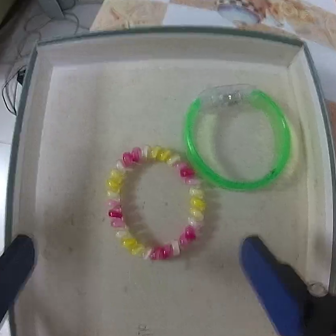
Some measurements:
ok so the point at (258, 230) and the point at (296, 27), which one is further away from the camera in this shot
The point at (296, 27).

Camera distance of the tray at (313, 115), in meters?
0.159 meters.

What is the distance between the camera and the point at (205, 176), in meters?
0.163 meters.

please estimate depth for the point at (16, 148)
In meters, please.
0.142 meters.

please estimate depth for the point at (76, 69)
In meters, please.
0.186 meters.

Compute the norm of the vector from the tray at (313, 115) to the point at (150, 319). In meters, please.
0.185 meters.

Can you tell me which is farther away, the point at (150, 319) or the point at (123, 47)?
The point at (123, 47).

